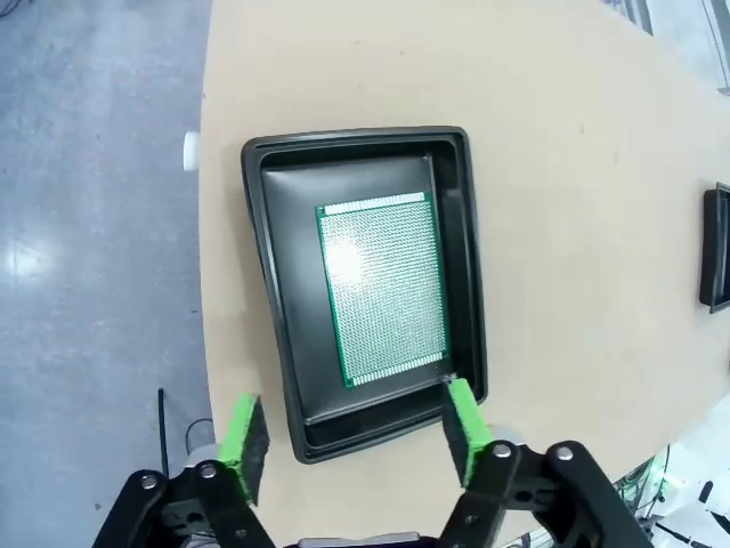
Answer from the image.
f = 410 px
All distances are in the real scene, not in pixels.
The straight-line distance between the spot at pixel column 647, row 364 and the spot at pixel column 370, row 250 is 399 mm.
The distance between the lens and the spot at pixel column 61, row 192 is 847 mm.
The direct distance between the spot at pixel column 212, row 120 and the spot at pixel column 437, row 512 works out to 345 mm.
Looking through the camera, the spot at pixel column 437, row 512 is about 316 mm away.
Measured point to point, the spot at pixel column 618, row 145 and the spot at pixel column 61, row 192 are 1155 mm apart.
The spot at pixel column 370, row 250 sits 262 mm from the camera.
